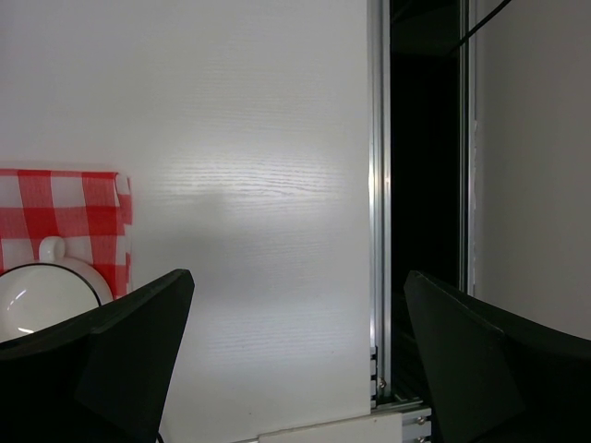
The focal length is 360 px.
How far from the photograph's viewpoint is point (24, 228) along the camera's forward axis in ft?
1.174

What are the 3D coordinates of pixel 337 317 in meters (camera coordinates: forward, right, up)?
(0.453, 0.044, -0.115)

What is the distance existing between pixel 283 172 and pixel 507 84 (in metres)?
0.331

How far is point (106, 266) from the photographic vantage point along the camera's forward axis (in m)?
0.378

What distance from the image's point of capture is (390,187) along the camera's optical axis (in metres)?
0.459

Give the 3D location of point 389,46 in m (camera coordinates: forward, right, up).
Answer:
(0.444, 0.107, 0.221)

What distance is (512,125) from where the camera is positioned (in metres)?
0.481

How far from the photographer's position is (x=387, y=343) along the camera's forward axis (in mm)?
487

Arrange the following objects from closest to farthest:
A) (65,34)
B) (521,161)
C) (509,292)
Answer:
(65,34)
(521,161)
(509,292)

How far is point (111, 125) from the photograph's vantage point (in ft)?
1.220

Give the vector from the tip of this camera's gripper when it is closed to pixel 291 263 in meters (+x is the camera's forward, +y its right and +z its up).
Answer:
(0.283, -0.010, -0.023)

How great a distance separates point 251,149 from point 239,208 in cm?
6.8

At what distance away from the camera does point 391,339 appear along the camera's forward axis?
19.33 inches

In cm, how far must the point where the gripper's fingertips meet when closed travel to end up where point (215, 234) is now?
27.6

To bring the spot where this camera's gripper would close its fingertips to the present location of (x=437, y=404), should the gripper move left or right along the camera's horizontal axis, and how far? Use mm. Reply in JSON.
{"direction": "right", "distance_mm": 45}

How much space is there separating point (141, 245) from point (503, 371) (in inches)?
15.04

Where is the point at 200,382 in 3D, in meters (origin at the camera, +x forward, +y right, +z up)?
(0.419, -0.118, -0.182)

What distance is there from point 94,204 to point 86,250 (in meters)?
0.049

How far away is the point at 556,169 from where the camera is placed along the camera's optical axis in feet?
1.407

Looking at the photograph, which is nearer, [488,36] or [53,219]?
[53,219]

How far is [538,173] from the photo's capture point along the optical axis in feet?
1.476

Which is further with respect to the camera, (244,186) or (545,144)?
(545,144)

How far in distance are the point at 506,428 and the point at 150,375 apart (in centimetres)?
9.6

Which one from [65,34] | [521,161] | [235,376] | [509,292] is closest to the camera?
[65,34]

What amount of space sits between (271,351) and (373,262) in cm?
16.7

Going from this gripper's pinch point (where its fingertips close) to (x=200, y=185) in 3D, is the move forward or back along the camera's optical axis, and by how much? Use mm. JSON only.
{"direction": "forward", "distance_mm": 250}

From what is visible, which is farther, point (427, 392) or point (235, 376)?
point (427, 392)
